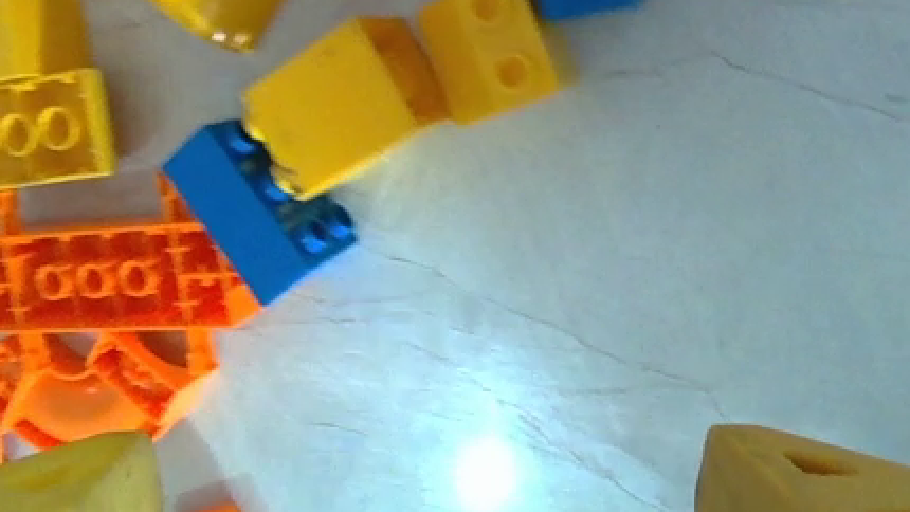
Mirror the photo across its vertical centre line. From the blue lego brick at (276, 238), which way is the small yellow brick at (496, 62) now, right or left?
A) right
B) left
B
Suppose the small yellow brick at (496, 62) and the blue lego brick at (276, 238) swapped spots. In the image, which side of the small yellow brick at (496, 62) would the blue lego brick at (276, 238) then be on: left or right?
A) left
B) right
B
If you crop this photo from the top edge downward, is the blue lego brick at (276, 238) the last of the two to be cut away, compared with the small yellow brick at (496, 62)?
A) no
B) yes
B
